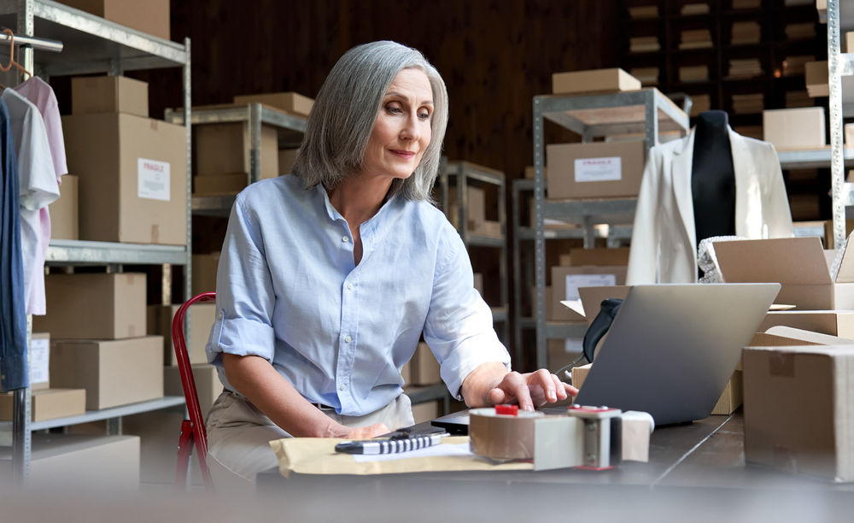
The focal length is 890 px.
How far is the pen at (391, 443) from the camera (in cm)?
78.4
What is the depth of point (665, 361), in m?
0.99
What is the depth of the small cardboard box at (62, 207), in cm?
324.4
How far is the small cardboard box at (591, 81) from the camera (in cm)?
358.0
